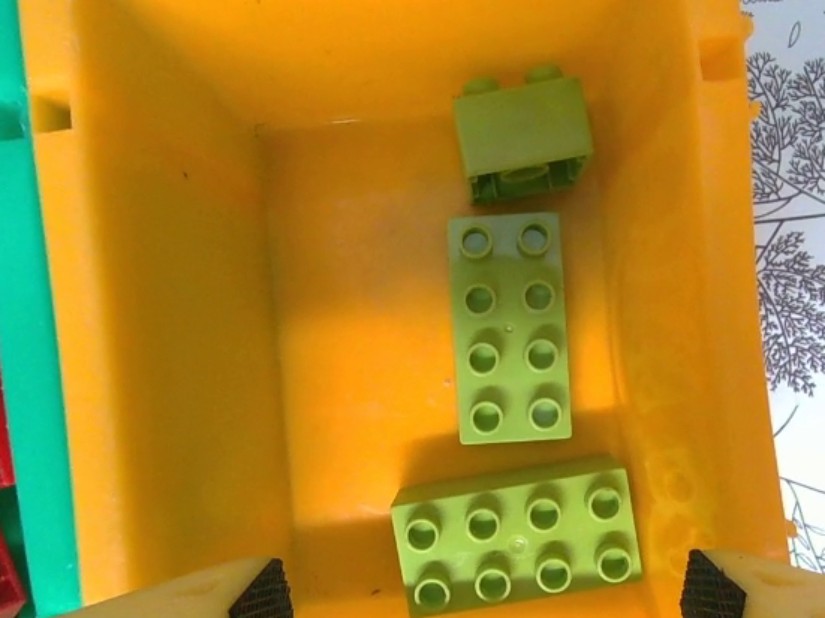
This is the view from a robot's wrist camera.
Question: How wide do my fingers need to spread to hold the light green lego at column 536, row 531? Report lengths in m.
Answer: 0.033 m

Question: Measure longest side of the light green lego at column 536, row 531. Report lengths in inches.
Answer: 2.4 in

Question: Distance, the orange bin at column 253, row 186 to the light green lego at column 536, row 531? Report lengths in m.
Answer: 0.123 m

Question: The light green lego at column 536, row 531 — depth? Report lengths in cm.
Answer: 15.3 cm

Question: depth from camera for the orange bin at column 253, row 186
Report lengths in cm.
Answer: 16.4 cm

